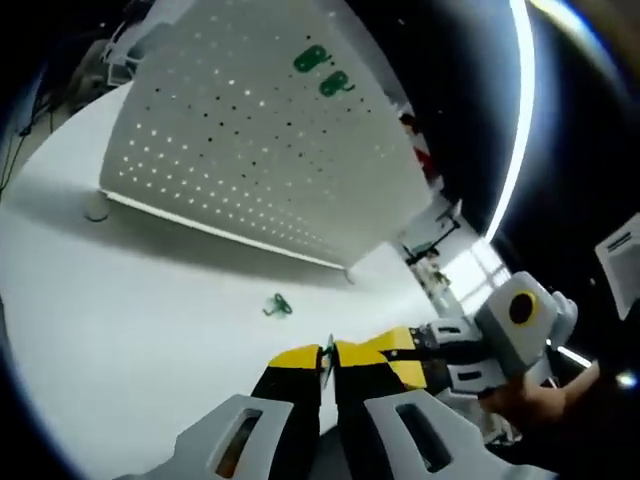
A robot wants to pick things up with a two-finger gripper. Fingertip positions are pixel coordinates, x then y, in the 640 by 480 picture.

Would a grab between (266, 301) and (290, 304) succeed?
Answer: Yes

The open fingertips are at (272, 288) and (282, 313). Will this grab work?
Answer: No

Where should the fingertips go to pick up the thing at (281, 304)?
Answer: [[277, 317], [287, 299]]

